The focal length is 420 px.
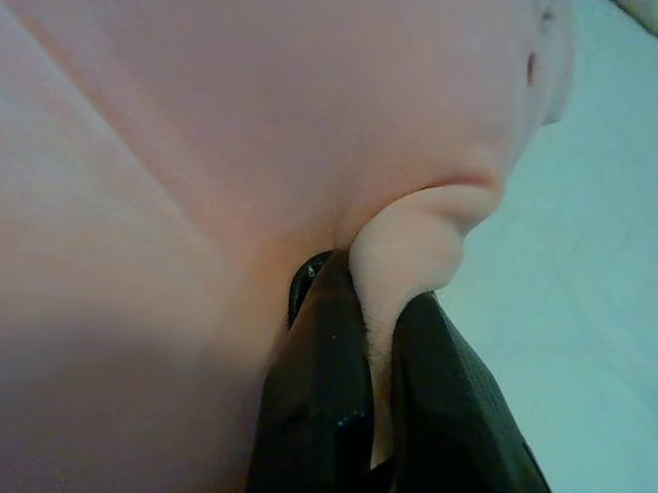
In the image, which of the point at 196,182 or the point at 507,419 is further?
the point at 196,182

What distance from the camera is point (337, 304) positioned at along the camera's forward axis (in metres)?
0.069

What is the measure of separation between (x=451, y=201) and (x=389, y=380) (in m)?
0.039

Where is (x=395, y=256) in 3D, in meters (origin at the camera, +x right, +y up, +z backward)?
(0.013, -0.002, -0.076)

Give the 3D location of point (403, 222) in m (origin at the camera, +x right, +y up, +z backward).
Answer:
(0.015, 0.005, -0.083)

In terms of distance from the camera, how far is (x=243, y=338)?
3.23 inches

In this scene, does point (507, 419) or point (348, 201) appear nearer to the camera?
point (507, 419)

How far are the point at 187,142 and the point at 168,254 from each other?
2.3 cm

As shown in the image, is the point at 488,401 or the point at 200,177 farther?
the point at 200,177

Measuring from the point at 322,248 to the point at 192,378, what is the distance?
3.6cm

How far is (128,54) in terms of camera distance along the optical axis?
0.263ft

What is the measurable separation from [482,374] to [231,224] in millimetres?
56

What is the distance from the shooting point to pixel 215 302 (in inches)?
3.23

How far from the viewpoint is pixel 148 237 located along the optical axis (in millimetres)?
79

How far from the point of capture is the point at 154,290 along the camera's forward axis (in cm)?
7.7

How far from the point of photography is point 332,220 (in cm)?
8.9

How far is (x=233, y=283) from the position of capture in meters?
0.085

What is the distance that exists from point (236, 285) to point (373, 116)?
45 mm

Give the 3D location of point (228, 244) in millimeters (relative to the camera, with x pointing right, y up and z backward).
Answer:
(-20, 0, -87)

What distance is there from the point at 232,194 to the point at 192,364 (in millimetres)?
35

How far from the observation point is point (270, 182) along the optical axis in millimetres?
89
